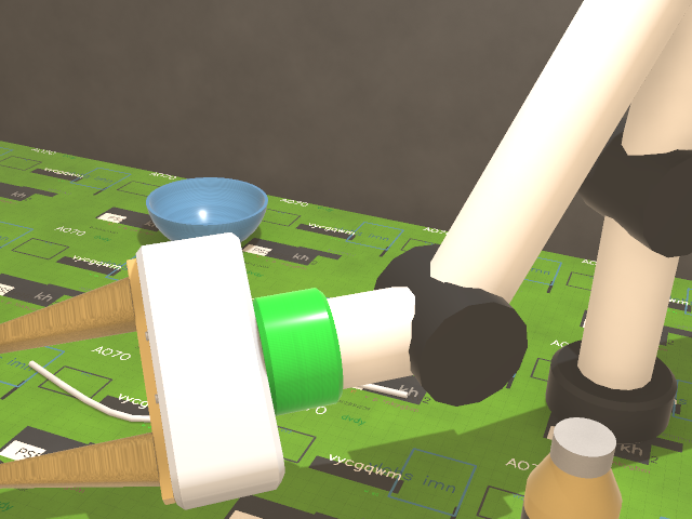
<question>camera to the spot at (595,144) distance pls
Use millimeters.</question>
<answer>473</answer>
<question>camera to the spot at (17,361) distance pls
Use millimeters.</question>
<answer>663</answer>
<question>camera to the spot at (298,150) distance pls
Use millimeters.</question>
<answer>961</answer>
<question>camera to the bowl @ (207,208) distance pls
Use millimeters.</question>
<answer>883</answer>
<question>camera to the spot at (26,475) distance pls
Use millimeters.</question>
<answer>444</answer>
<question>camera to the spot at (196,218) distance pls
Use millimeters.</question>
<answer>877</answer>
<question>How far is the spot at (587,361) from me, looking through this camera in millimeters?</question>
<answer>601</answer>
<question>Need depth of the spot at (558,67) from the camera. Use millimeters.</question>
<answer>473</answer>
